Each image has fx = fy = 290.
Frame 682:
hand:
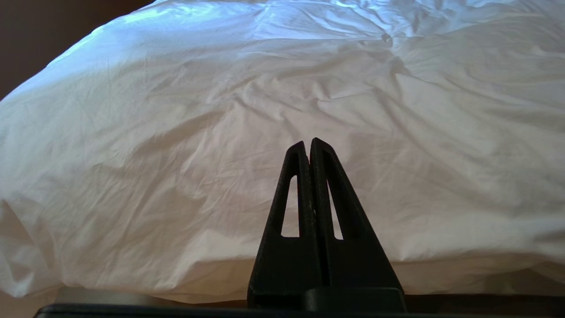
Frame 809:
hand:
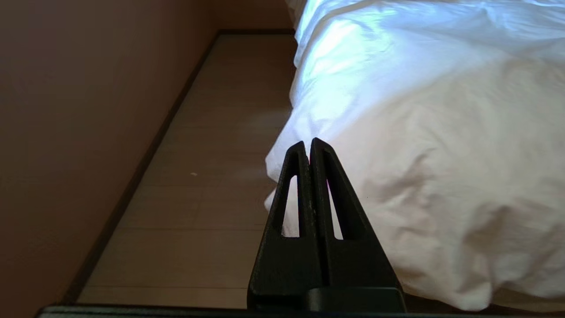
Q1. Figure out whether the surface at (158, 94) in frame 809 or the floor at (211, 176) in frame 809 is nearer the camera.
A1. The floor at (211, 176) in frame 809.

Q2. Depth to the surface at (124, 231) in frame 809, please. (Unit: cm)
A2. About 96.2 cm.

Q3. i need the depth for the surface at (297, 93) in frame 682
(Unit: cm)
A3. About 41.6 cm.

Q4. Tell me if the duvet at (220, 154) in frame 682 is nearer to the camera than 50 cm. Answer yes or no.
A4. Yes.

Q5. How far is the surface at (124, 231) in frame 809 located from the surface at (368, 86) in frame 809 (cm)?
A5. About 90.8 cm.

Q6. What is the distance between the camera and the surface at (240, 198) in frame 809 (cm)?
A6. About 106.3 cm.

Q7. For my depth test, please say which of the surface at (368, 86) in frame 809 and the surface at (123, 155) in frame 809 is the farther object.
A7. The surface at (123, 155) in frame 809.

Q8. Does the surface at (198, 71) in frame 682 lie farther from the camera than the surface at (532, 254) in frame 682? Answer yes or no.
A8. Yes.

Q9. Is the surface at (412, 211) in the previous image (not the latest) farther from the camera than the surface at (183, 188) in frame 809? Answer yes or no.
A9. No.

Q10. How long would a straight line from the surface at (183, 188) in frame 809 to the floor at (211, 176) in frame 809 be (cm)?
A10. About 11.7 cm.

